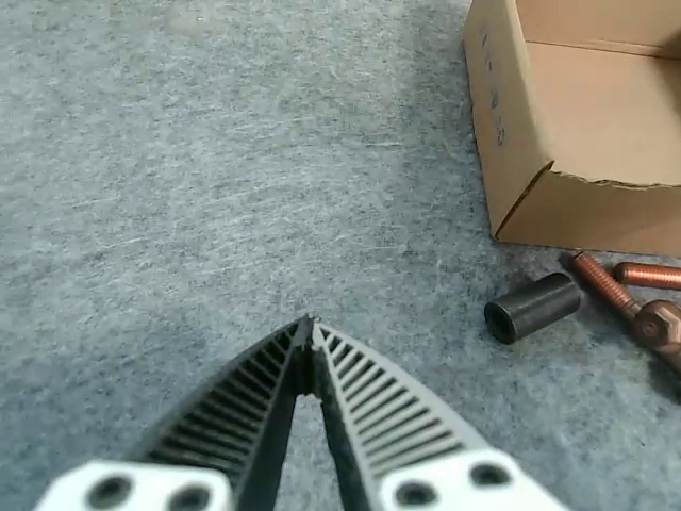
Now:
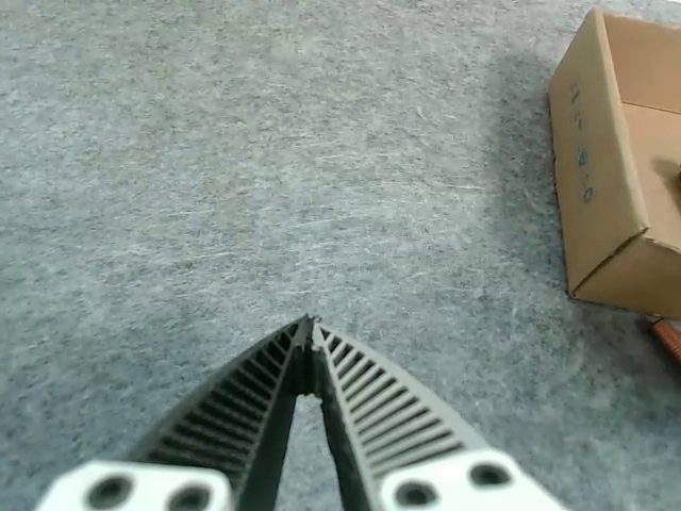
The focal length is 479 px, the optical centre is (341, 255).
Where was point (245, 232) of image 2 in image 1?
[157, 215]
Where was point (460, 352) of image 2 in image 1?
[386, 310]
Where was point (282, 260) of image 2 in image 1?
[199, 239]
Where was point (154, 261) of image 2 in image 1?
[63, 257]
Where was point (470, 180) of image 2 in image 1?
[389, 136]
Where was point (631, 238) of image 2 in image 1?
[539, 174]
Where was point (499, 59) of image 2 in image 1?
[411, 10]
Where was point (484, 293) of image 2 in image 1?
[408, 248]
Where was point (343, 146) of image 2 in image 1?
[255, 115]
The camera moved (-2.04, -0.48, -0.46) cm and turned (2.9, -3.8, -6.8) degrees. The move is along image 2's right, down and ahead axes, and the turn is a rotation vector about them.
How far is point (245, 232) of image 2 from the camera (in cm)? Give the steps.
In image 1: (157, 215)
Lens distortion: small
Corrected for the turn = (157, 215) rotated by (-2.9, 3.8, 6.8) degrees = (198, 221)
Parallax in x = 198 - 245 = -47 px
Pixels from centre = 198 - 341 = -143 px
Depth = (focal length * move right - pixels from centre * move ahead) / parallax = (479 * (-2.04) - (-143) * (-0.46)) / (-47) = (-977.16 - 65.78) / (-47) = -1042.94 / (-47) = 22.2 cm
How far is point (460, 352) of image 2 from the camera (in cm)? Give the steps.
In image 1: (386, 310)
Lens distortion: small
Corrected for the turn = (386, 310) rotated by (-2.9, 3.8, 6.8) degrees = (410, 342)
Parallax in x = 410 - 460 = -50 px
Pixels from centre = 410 - 341 = 69 px
Depth = (focal length * move right - pixels from centre * move ahead) / parallax = (479 * (-2.04) - 69 * (-0.46)) / (-50) = (-977.16 - (-31.74)) / (-50) = -945.42 / (-50) = 18.9 cm
